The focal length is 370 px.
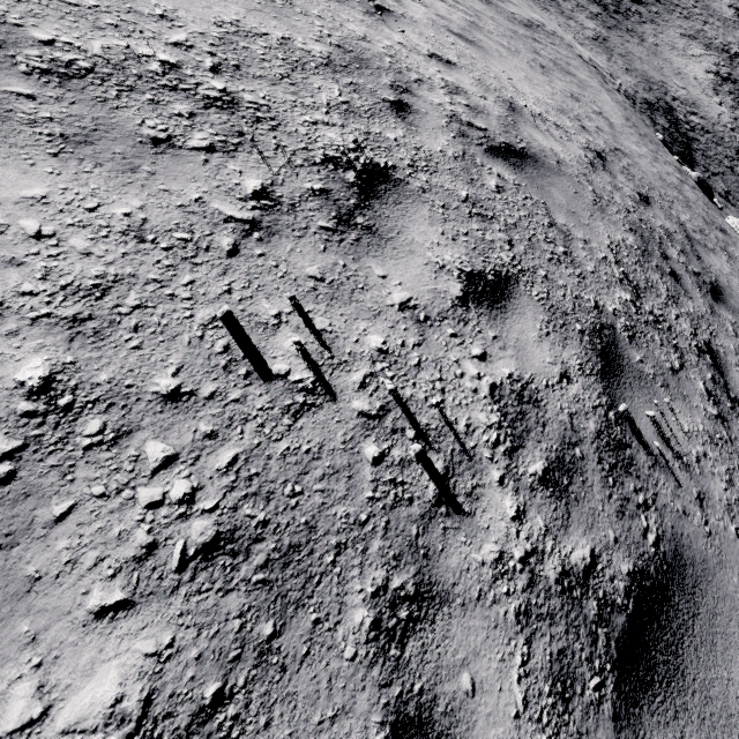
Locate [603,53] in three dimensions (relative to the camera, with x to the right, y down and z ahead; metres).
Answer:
(18.94, -25.59, 29.94)

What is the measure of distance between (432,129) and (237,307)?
2860 millimetres

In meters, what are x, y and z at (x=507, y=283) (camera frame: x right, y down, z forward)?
(0.98, -0.61, 2.61)

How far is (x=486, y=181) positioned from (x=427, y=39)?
3.32 meters

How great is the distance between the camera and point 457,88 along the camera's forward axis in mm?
4344

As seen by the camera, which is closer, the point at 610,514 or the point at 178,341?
the point at 178,341

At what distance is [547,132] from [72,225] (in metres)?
6.09

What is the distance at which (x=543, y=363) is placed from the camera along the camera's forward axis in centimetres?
234

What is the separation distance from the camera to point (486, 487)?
1.66m

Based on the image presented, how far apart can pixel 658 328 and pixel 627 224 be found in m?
2.05

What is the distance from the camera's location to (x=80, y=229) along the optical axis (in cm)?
139

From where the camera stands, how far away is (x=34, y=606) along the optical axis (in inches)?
34.5

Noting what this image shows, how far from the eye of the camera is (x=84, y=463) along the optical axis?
1.05m

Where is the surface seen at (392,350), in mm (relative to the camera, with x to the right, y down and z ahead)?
(109, -93, 1797)

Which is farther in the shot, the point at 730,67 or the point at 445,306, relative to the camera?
the point at 730,67

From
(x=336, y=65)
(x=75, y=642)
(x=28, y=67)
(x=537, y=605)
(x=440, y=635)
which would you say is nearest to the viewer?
(x=75, y=642)

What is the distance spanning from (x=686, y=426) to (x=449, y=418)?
7.76 feet

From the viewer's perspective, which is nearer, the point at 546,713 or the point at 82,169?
the point at 546,713

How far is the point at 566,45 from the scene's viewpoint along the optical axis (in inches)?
529

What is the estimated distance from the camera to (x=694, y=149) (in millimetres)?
31656

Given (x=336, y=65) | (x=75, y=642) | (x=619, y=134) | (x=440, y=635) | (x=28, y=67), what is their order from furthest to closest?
(x=619, y=134)
(x=336, y=65)
(x=28, y=67)
(x=440, y=635)
(x=75, y=642)

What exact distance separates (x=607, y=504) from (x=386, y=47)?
15.5 feet

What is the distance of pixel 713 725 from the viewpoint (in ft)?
5.27
